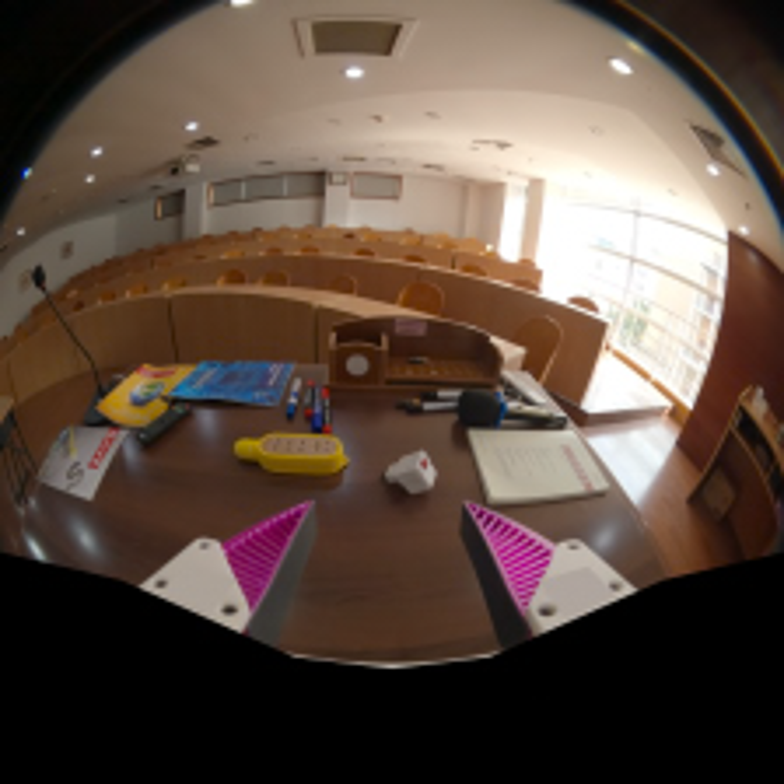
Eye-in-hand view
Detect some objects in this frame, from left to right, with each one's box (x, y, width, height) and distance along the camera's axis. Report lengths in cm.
- yellow booklet: [98, 364, 98, 63], 54.7 cm
- black remote control: [136, 402, 53, 46], 51.6 cm
- blue booklet: [168, 360, 126, 46], 67.2 cm
- wooden chair: [217, 270, 28, 17], 297.7 cm
- wooden chair: [256, 270, 34, 17], 289.2 cm
- wooden desk organizer: [329, 318, 175, 70], 66.0 cm
- wooden chair: [329, 273, 28, 21], 257.8 cm
- wooden chair: [396, 280, 48, 35], 252.6 cm
- black microphone: [458, 388, 109, 42], 59.2 cm
- white notebook: [469, 430, 140, 74], 49.4 cm
- wooden chair: [511, 315, 53, 70], 197.4 cm

